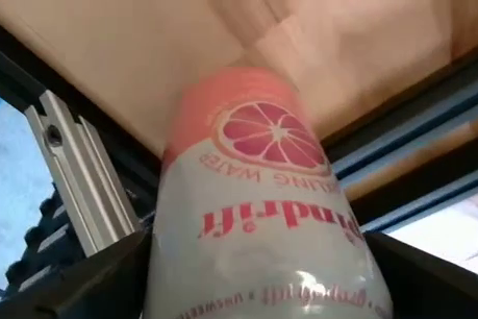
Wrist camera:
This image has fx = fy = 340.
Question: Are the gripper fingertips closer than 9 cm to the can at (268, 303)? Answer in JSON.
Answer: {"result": true}

